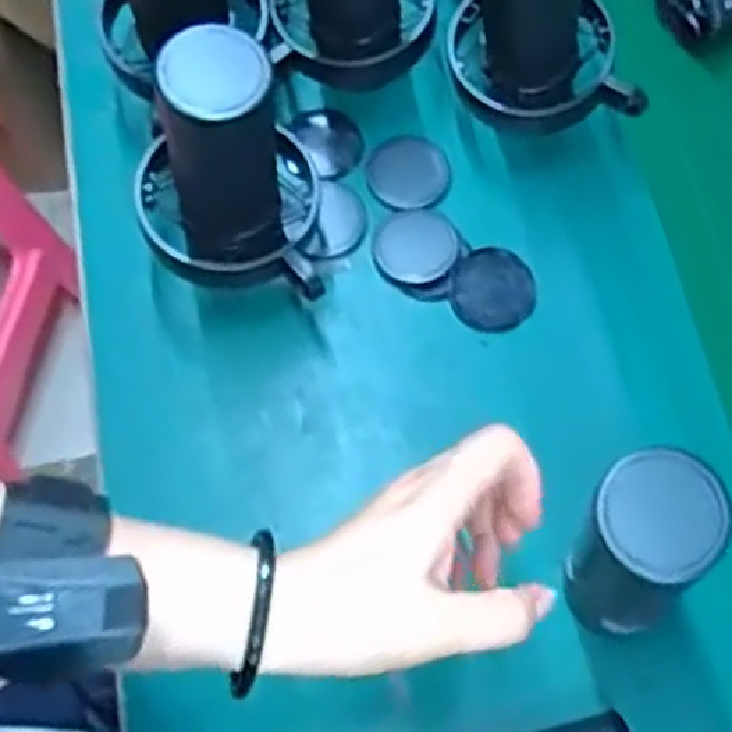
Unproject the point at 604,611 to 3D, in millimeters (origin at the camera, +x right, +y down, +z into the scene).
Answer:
(114, 117, 508)

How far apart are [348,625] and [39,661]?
11.1 centimetres

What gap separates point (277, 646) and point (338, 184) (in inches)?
13.66

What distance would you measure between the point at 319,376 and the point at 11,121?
88.0cm

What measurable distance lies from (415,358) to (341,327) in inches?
1.91

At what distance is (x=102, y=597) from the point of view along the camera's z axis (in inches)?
13.29

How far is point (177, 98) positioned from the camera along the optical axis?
496mm

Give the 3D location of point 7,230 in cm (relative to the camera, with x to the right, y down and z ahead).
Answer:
(-42.3, -16.1, 130.3)

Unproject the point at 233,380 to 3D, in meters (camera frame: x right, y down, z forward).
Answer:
(-0.077, 0.008, 0.632)

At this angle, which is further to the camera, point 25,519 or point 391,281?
point 391,281

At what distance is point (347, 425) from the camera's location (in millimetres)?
606

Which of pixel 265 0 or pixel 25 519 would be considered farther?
pixel 265 0

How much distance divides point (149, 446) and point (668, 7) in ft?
1.45

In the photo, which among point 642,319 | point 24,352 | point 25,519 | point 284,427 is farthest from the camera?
point 24,352

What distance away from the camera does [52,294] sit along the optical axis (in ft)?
4.50

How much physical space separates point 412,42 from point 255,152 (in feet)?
0.40

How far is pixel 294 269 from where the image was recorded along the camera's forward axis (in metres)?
0.59

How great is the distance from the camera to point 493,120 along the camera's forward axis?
24.96 inches

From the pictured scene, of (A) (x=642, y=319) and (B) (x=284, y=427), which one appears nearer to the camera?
(B) (x=284, y=427)

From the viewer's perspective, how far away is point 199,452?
0.61 metres

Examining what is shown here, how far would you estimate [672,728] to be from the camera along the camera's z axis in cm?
63.2

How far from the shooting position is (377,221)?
660mm

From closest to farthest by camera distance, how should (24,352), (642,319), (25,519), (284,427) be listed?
(25,519)
(284,427)
(642,319)
(24,352)
